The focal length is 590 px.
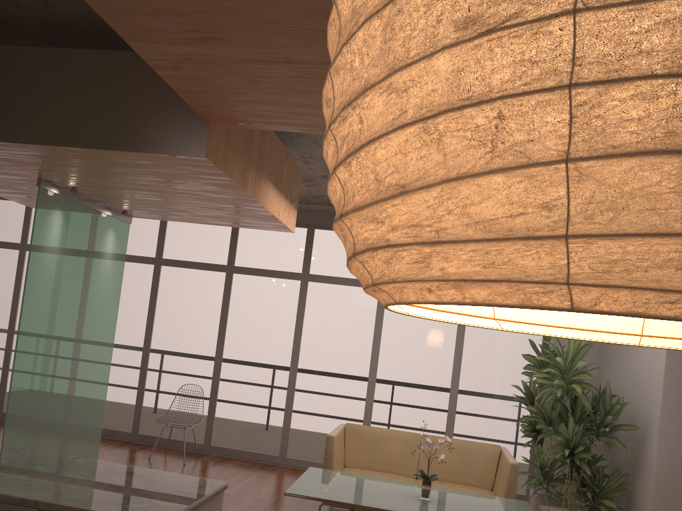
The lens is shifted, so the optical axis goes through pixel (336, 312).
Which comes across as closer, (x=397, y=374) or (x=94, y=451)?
(x=94, y=451)

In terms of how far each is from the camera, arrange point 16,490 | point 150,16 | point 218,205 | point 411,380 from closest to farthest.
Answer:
1. point 150,16
2. point 16,490
3. point 218,205
4. point 411,380

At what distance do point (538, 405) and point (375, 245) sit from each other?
5.85 meters

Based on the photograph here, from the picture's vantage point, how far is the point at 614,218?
22 cm

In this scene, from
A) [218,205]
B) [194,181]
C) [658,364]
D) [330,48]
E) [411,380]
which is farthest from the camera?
[411,380]

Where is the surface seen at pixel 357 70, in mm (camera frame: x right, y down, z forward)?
(11, -124, 299)

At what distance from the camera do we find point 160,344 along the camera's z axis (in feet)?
25.8

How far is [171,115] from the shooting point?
10.7ft

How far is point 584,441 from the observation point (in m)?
5.46

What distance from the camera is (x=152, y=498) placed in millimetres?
2692

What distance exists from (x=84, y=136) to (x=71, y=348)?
2162 mm

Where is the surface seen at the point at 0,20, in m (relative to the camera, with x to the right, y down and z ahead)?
(-2.05, -1.78, 3.58)

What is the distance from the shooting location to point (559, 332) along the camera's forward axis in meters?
0.53

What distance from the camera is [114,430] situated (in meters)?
7.89

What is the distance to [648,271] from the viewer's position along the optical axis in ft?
0.73

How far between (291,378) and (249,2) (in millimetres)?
5923

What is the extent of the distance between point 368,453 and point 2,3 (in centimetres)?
478

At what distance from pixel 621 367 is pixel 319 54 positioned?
5.16 metres

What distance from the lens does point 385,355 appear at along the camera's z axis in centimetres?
739

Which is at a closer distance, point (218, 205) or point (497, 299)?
point (497, 299)

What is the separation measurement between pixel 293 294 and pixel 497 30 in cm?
742

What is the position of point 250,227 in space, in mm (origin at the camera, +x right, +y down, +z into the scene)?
(-783, -772, 5313)

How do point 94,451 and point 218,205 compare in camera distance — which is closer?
point 218,205
